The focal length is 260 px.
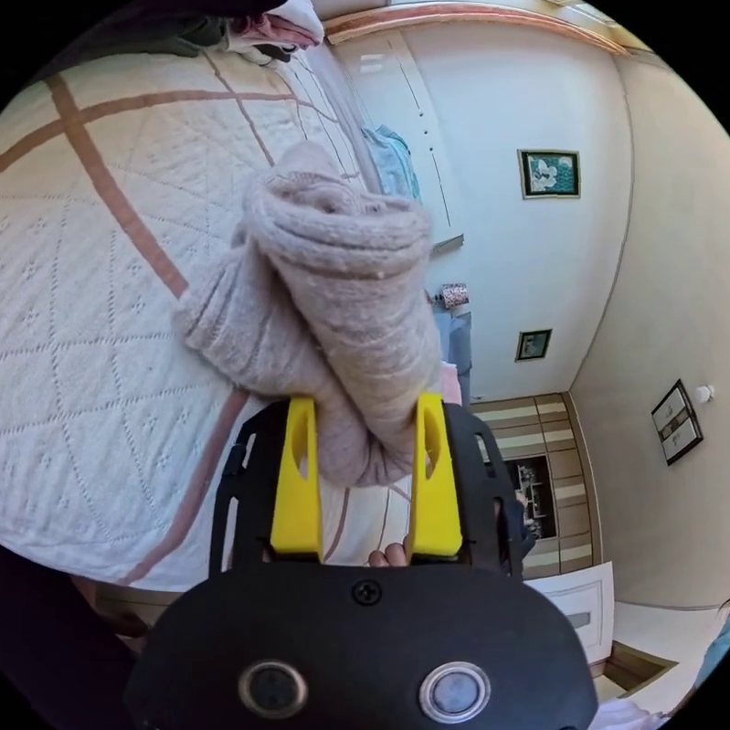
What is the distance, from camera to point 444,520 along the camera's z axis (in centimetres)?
6.3

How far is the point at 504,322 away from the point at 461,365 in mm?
791

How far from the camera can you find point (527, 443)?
12.182 ft

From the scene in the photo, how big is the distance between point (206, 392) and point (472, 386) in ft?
14.236

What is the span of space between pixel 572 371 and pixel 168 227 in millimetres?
4895

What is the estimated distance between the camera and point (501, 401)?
4.305m

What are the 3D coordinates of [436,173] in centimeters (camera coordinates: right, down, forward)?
(61.1, -165.7, 183.6)

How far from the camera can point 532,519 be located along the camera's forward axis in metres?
3.081

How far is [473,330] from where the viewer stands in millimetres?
3152

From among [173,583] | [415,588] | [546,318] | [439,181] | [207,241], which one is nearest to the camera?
[415,588]

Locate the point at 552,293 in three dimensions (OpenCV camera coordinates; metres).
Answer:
(2.229, -0.911, 2.566)

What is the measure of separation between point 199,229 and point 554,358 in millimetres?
4375

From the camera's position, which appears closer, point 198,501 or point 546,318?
point 198,501

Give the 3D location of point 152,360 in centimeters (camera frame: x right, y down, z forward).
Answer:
(-10.6, -0.6, 10.2)

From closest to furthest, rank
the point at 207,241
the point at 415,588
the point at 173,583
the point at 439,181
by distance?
1. the point at 415,588
2. the point at 173,583
3. the point at 207,241
4. the point at 439,181

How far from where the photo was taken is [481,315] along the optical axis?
2969 millimetres

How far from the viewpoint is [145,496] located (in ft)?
0.280

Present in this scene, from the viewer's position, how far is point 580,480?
298.7 cm

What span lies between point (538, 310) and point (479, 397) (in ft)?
6.485

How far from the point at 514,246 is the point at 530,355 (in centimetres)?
177.7

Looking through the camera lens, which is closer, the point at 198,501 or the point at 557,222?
the point at 198,501

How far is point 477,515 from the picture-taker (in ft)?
0.208

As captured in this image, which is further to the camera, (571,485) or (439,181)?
(571,485)
